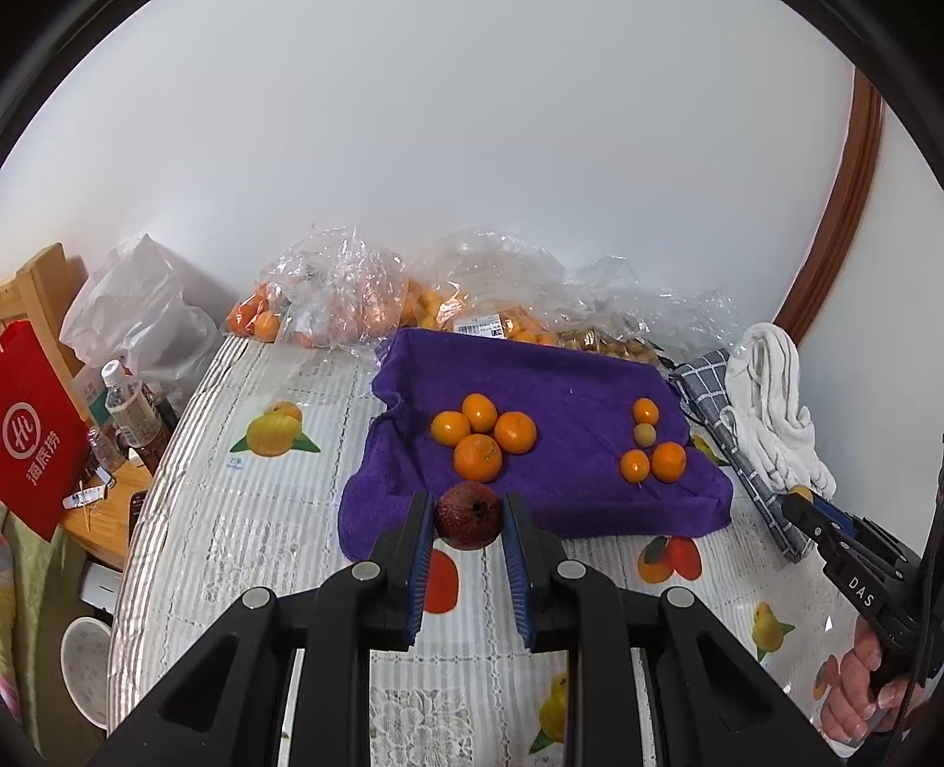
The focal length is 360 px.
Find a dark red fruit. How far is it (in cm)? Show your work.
Location: (469, 514)
Edges: (468, 481), (468, 550)
Apparent span = 550 - 481 = 69 px
Actual span ≈ 2.3 cm
Distance from the camera = focal length * actual span / apparent span = 360 * 2.3 / 69 = 12.0 cm
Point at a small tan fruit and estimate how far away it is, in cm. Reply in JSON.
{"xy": [645, 436], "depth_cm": 36.1}
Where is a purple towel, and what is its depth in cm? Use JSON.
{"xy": [567, 378], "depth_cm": 42.1}
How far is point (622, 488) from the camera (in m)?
0.33
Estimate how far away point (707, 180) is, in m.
0.36
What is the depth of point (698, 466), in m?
0.33
